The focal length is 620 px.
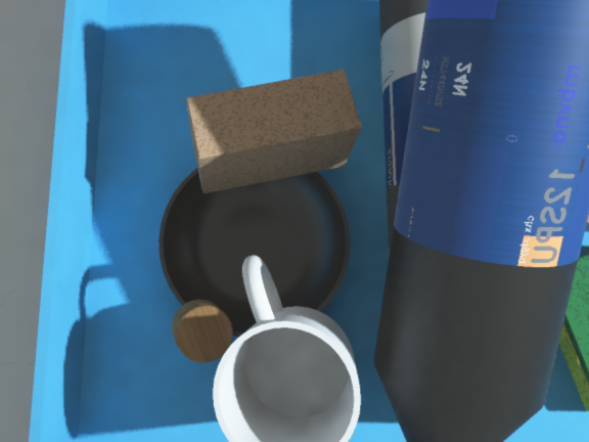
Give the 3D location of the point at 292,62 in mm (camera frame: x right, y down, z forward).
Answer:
(-1, -122, 479)

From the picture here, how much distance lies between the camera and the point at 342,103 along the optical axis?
14.95 inches

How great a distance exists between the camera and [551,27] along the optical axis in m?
0.258

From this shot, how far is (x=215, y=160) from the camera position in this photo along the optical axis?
0.369 metres

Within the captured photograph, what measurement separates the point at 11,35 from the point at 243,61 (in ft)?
0.627

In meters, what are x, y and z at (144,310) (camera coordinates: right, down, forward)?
(-0.107, 0.064, 0.438)

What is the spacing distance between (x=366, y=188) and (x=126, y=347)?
0.680ft

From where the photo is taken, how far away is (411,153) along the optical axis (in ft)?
1.003

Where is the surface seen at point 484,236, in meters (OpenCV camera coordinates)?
(0.083, 0.007, 0.282)

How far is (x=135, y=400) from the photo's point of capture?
0.426 m

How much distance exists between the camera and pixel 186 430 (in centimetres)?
42.3

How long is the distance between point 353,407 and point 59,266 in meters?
0.200

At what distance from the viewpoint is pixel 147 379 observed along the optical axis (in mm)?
429

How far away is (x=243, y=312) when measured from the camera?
42.9cm

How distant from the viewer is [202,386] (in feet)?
1.408
